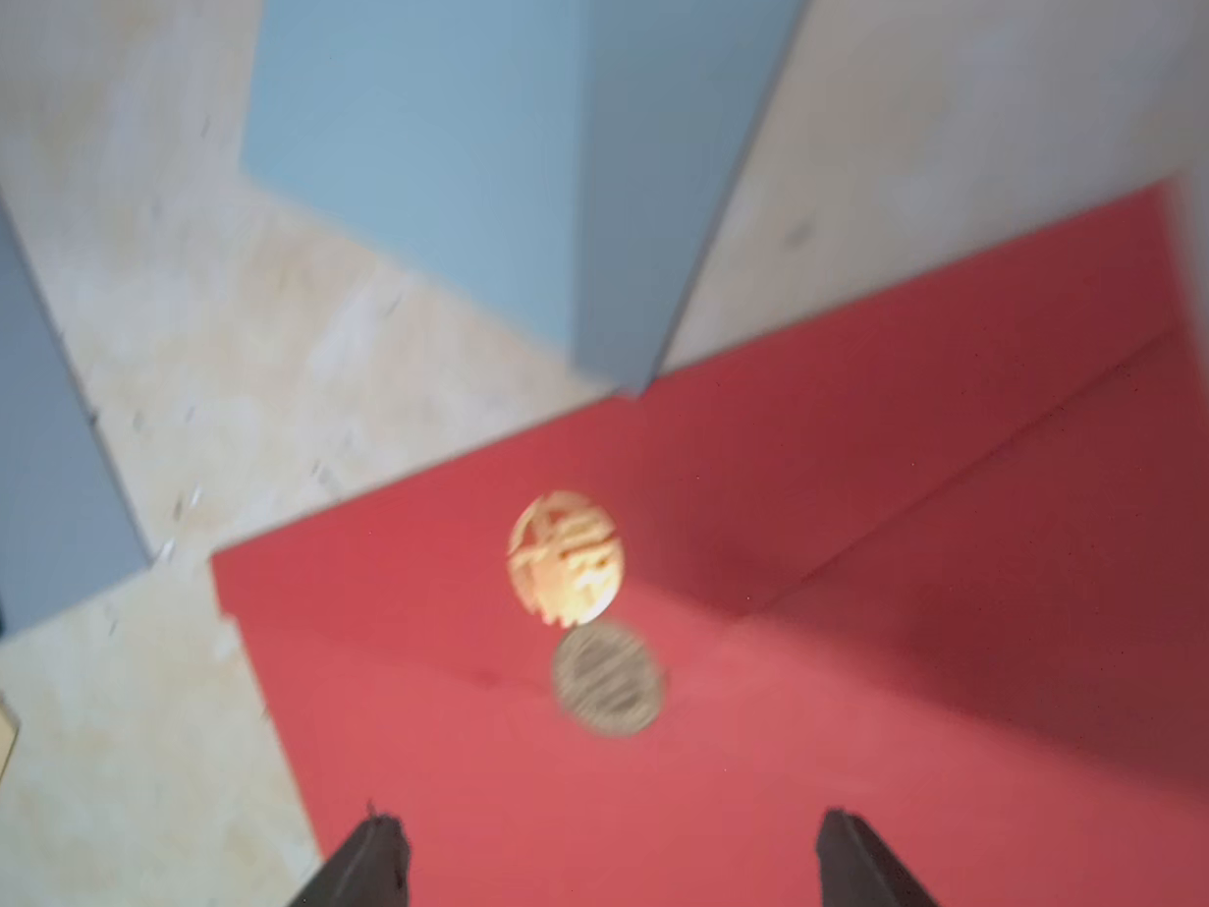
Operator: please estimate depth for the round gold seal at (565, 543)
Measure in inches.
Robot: It's about 5.5 in away.
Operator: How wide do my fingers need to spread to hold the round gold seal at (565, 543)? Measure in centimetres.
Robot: Something like 2.5 cm.
